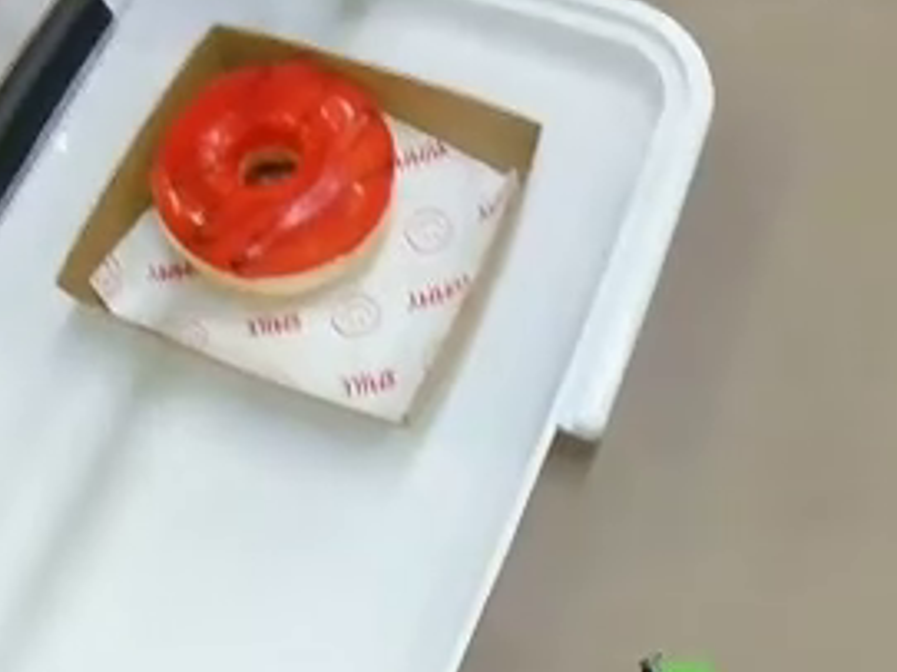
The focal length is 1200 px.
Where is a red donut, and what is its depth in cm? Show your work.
Location: (273, 167)
Endpoints: (191, 261), (362, 90)
Apparent span = sqrt((362 - 191)^2 + (261 - 90)^2) = 242 px
True span: about 9.3 cm
Distance = focal length * true span / apparent span = 1200 * 9.3 / 242 = 46.1 cm
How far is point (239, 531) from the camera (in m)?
0.417
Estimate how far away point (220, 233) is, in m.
0.428
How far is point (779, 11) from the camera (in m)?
0.478
